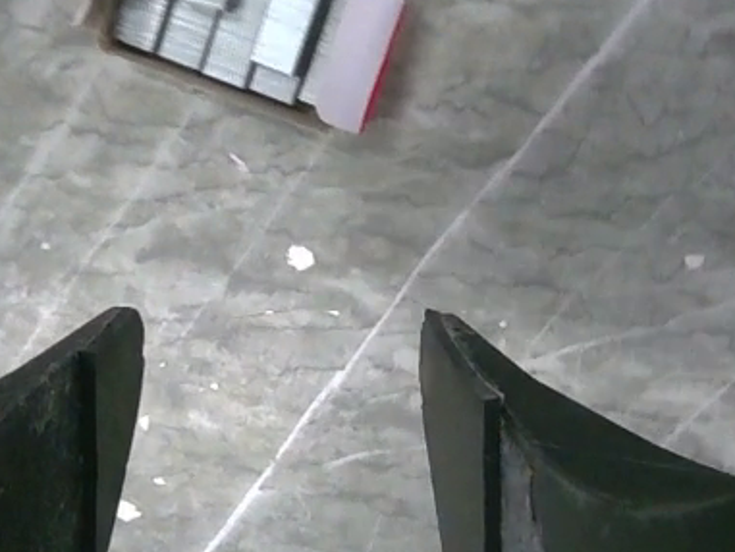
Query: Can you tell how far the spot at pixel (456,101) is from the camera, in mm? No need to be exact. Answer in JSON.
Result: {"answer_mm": 209}
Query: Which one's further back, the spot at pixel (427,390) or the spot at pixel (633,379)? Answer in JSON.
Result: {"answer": "spot at pixel (633,379)"}
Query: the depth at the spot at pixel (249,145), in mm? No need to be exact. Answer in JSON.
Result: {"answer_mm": 220}
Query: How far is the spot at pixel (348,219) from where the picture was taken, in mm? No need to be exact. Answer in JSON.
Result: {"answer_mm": 219}
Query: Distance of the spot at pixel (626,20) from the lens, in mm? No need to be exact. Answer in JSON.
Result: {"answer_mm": 199}
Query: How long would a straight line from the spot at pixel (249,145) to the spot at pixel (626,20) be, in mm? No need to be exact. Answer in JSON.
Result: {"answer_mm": 98}
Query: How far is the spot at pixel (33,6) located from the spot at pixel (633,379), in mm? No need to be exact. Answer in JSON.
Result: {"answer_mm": 188}
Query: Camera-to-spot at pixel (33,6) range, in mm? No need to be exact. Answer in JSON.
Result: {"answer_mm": 223}
